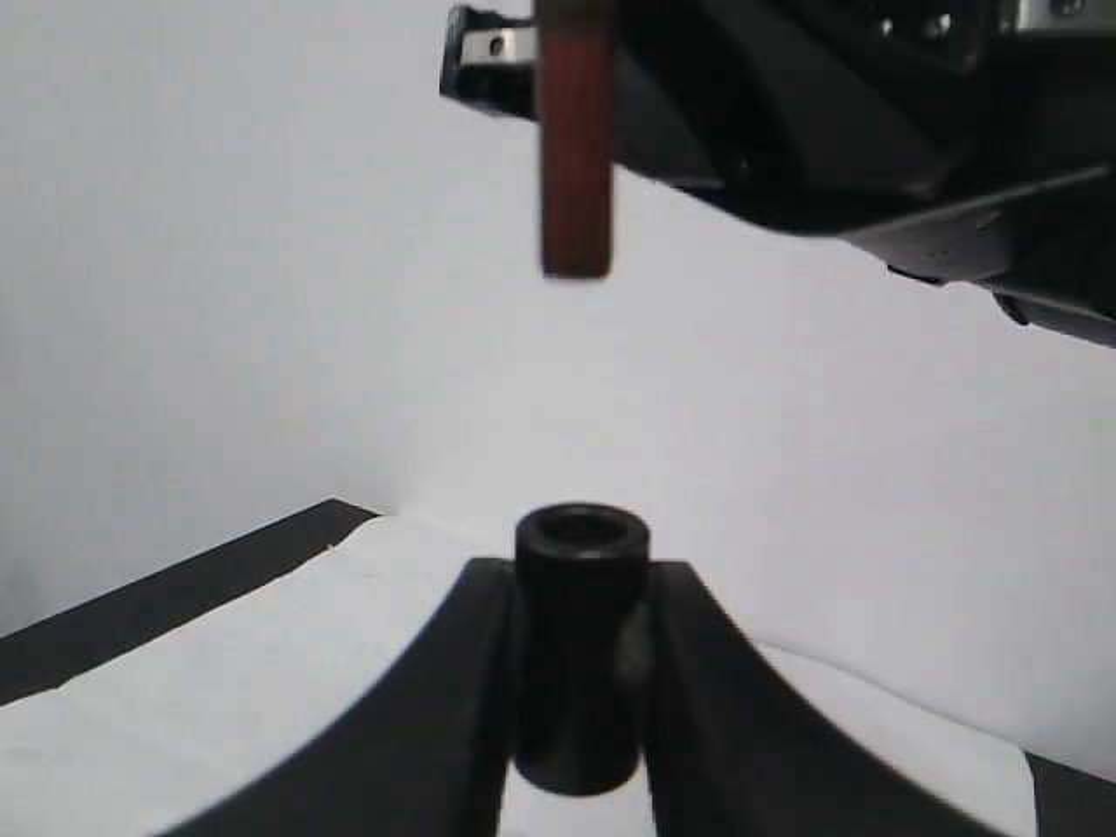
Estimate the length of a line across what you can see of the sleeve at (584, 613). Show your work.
True span ≈ 3.5 cm
Edge pixels: (584, 503), (584, 796)
Apparent span = 796 - 503 = 293 px
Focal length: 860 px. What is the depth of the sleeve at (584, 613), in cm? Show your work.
Depth = focal length × true span / apparent span = 860 × 3.5 / 293 = 10.3 cm
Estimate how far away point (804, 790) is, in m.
0.067
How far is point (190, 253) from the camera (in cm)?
86.4
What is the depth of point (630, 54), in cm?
12.6
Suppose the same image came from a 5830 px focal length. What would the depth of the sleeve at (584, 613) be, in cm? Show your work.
Depth = focal length × true span / apparent span = 5830 × 3.5 / 293 = 69.6 cm
